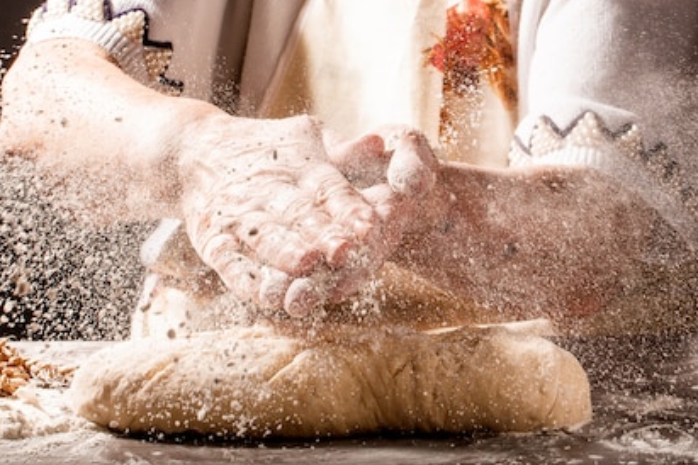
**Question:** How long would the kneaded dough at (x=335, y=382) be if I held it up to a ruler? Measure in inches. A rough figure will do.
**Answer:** About 12in.

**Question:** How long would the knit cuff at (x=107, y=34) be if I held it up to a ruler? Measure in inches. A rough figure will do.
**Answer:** About 5in.

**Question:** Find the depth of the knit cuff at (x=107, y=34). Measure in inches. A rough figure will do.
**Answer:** About 54in.

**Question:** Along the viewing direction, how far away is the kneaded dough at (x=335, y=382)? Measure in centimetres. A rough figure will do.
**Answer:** About 105cm.

